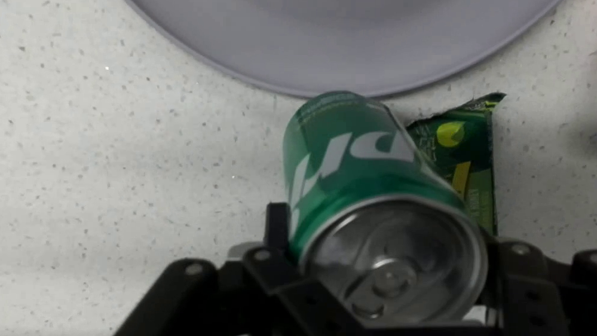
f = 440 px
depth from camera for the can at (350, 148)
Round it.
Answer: Roughly 6 inches.
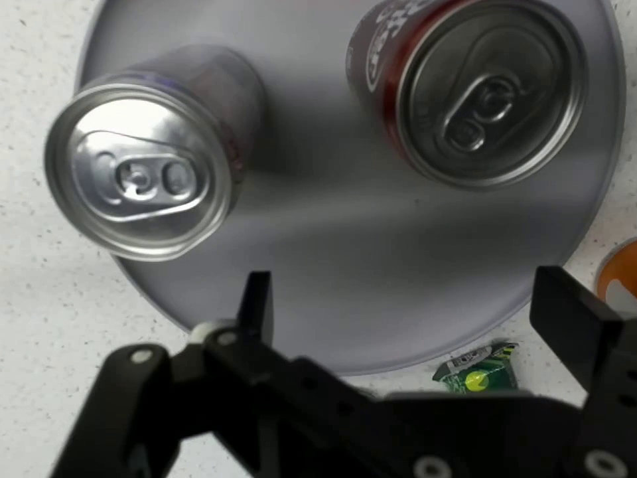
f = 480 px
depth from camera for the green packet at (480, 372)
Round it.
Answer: Roughly 12 inches.
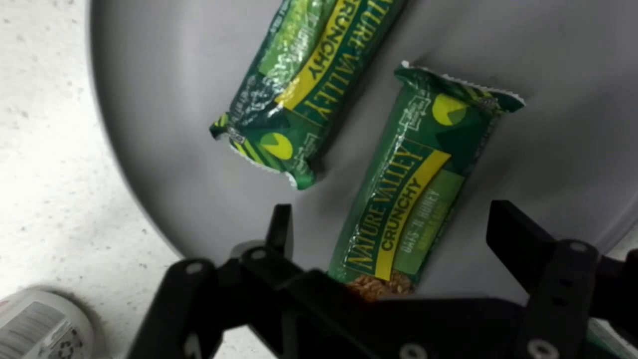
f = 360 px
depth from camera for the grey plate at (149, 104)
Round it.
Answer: Roughly 6 inches.
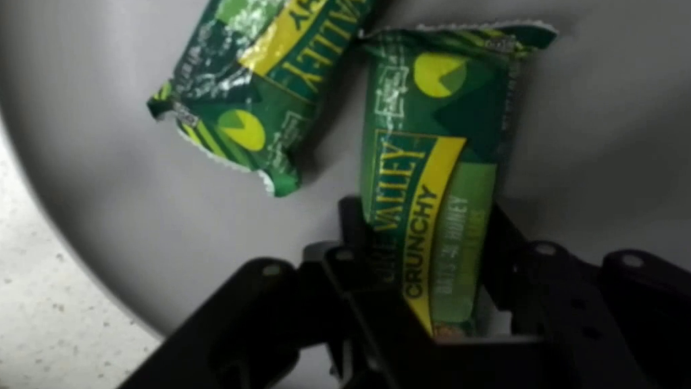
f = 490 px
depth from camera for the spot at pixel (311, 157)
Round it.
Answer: Roughly 6 inches.
